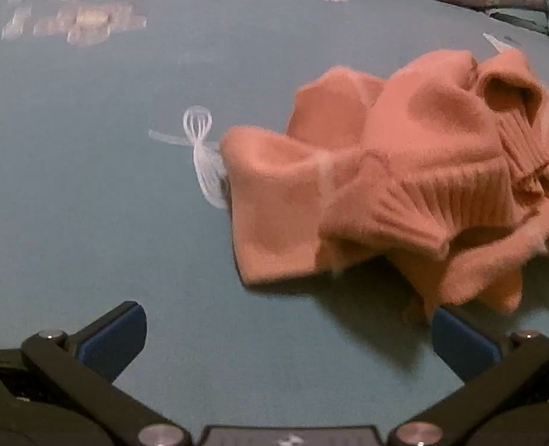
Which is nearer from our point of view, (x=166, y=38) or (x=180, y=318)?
(x=180, y=318)

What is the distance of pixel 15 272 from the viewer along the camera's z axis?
254mm

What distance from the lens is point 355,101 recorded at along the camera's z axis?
334 millimetres

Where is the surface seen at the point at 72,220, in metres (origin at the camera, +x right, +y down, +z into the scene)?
(-0.145, -0.001, 0.293)

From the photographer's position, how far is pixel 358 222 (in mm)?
227

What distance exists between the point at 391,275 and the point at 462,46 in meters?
0.60

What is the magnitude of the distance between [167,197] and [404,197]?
0.590ft

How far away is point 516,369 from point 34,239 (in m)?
0.29

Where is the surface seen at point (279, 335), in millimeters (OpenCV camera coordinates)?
(3, 67, 254)

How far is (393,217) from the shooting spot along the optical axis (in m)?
0.22

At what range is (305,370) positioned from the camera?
23.9 cm

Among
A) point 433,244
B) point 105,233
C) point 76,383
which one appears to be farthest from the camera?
point 105,233

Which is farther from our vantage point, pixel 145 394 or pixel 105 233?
pixel 105 233

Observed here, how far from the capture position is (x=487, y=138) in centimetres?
23.3

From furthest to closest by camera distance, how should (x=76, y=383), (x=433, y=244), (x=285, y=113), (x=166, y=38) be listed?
(x=166, y=38), (x=285, y=113), (x=433, y=244), (x=76, y=383)

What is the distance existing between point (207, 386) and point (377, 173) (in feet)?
0.48

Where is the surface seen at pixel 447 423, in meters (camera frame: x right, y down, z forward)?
(0.028, 0.033, 0.063)

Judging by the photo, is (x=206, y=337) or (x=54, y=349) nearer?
(x=54, y=349)

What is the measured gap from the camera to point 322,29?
63.2 centimetres

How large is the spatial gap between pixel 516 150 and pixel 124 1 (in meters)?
0.65

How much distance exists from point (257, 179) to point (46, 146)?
0.21 m

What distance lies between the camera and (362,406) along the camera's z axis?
227 mm

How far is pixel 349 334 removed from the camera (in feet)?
0.85
